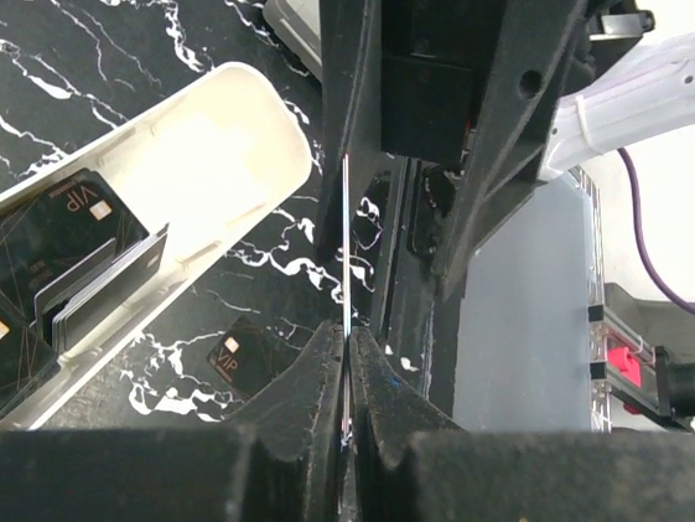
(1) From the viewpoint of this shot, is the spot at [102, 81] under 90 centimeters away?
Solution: yes
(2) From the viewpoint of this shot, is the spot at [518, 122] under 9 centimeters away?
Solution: no
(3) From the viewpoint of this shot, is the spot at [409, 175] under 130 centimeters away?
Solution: yes
